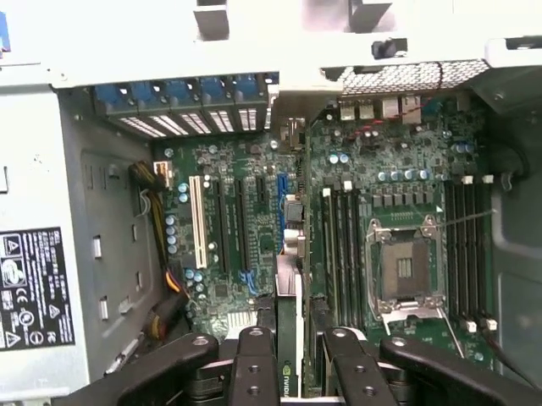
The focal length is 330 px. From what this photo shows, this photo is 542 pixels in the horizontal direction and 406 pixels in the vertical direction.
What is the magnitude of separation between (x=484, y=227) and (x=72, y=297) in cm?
35.7

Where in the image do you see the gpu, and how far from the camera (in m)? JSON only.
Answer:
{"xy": [288, 297], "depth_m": 0.140}

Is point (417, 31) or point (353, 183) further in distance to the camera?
point (353, 183)

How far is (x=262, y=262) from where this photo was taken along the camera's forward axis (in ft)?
1.065

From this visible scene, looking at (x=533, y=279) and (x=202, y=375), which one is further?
(x=533, y=279)

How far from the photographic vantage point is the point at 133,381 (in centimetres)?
8.0

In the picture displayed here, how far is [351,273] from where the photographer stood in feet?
1.075

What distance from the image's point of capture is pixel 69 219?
0.174 m

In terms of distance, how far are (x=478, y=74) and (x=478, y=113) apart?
0.287 ft

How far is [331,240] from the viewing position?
1.059 ft

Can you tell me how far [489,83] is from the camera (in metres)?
0.256

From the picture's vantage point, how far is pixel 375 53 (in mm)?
171

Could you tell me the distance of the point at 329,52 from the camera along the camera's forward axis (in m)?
0.170

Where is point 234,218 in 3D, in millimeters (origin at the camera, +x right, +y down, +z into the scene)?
(-35, 11, 321)

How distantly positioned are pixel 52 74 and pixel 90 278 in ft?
0.364

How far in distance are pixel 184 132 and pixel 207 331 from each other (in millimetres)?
190

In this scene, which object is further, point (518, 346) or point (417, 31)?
point (518, 346)

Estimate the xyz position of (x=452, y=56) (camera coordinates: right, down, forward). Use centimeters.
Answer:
(9.6, -7.9, 17.3)
